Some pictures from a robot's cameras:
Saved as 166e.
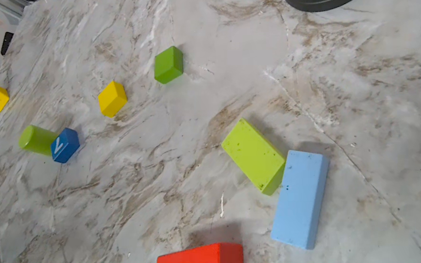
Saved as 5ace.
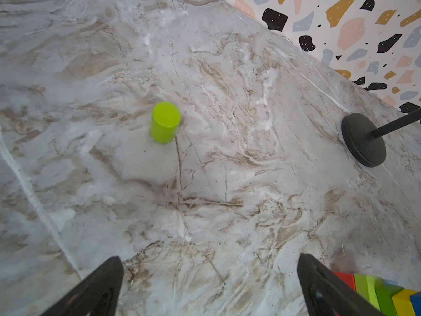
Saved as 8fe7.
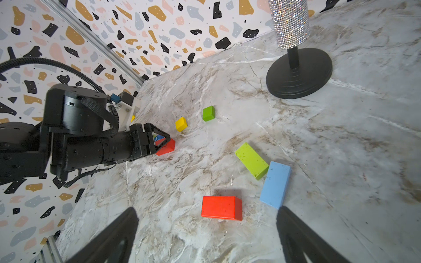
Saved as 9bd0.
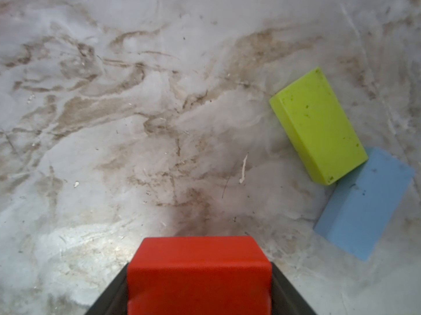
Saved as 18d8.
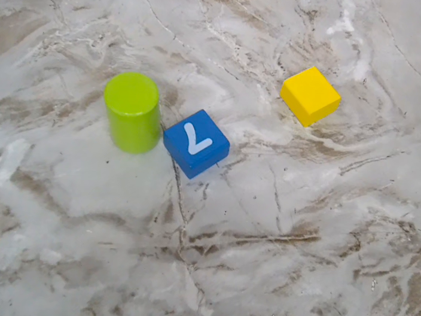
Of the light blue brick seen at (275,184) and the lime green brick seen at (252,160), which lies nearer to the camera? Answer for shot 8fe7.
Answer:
light blue brick
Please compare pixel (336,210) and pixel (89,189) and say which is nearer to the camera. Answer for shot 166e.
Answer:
pixel (336,210)
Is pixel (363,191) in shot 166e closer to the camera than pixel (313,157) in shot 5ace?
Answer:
yes
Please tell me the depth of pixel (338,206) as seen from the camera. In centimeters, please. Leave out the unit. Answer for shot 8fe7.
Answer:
18.2
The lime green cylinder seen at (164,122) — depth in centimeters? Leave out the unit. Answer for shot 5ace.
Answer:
18.5
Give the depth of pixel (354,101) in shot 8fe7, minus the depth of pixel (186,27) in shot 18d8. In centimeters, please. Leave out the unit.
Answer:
-8.9
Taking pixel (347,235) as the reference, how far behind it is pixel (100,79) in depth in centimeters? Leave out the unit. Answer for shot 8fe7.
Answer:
53.1
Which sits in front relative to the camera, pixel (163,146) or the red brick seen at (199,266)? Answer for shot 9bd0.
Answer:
red brick seen at (199,266)
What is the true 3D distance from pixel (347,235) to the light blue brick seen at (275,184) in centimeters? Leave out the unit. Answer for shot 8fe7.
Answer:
8.5
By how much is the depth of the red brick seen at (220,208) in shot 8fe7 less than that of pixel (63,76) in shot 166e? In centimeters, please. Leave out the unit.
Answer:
32.4
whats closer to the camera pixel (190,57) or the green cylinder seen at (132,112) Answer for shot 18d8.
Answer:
green cylinder seen at (132,112)
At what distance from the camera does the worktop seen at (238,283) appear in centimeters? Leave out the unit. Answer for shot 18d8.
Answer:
22.3
